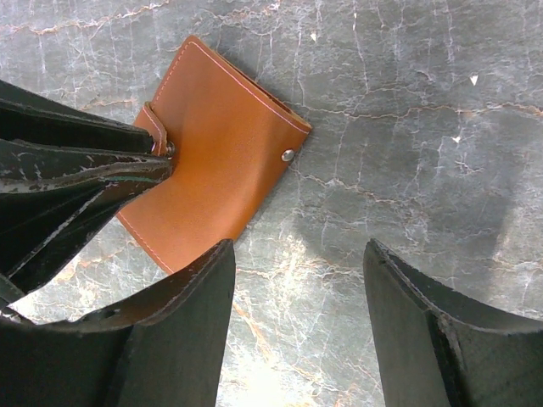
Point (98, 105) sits twenty-three centimetres from the camera.
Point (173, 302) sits nine centimetres from the camera.
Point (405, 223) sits fifteen centimetres from the camera.
